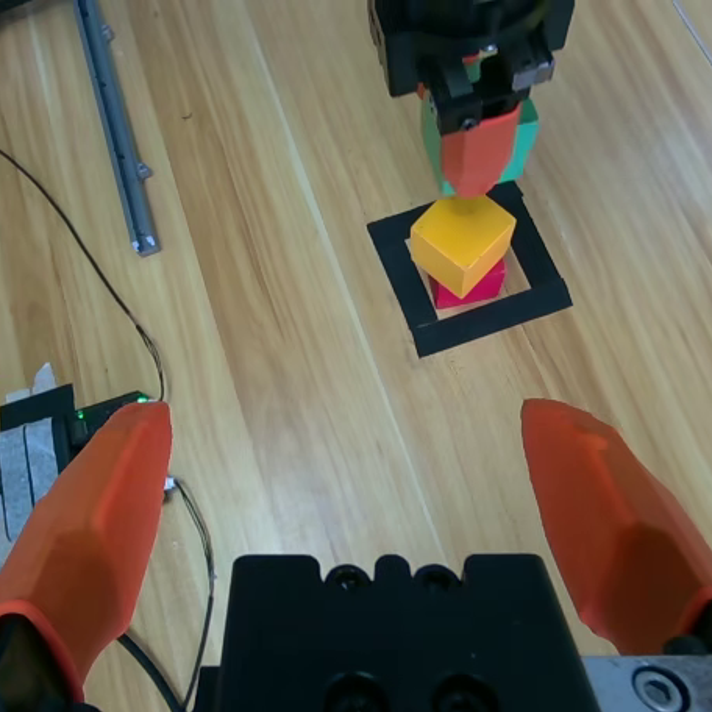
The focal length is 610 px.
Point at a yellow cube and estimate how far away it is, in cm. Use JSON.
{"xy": [459, 238], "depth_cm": 32.1}
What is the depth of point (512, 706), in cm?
6.4
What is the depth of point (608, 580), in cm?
10.4
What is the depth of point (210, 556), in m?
0.379
